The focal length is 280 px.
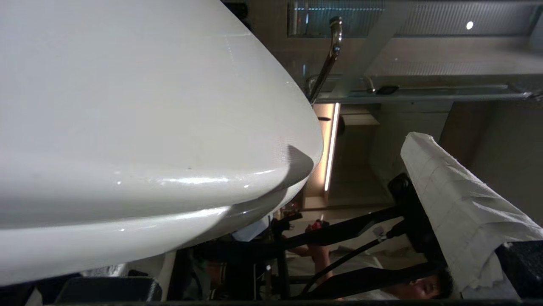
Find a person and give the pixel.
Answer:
(322, 255)

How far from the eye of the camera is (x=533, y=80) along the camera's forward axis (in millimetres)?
1185

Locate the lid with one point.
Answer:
(149,106)
